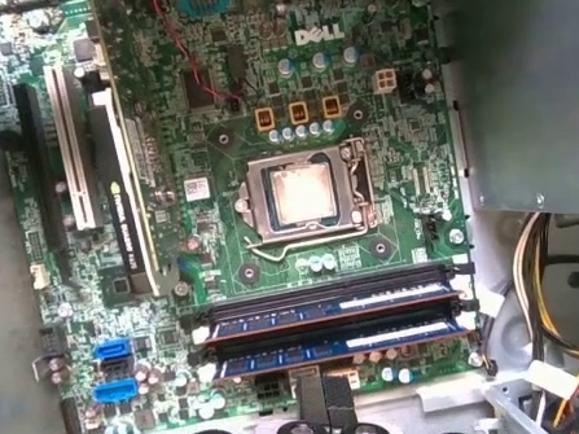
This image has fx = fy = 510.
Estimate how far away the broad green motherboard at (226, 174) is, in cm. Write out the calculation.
Physical span ≈ 24.4 cm
Opposite edges: (16, 209), (451, 137)
Span in the image = √((451 − 16)² + (209 − 137)²) = 441 px
Distance from the camera = focal length × physical span ÷ span in the image = 510 × 24.4 ÷ 441 = 28.2 cm
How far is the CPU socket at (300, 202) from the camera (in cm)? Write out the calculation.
Physical span ≈ 7.4 cm
Opposite edges: (242, 216), (372, 187)
Span in the image = √((372 − 242)² + (216 − 187)²) = 133 px
Distance from the camera = focal length × physical span ÷ span in the image = 510 × 7.4 ÷ 133 = 28.4 cm
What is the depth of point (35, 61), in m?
0.274
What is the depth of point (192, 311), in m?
0.287
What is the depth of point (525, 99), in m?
0.219
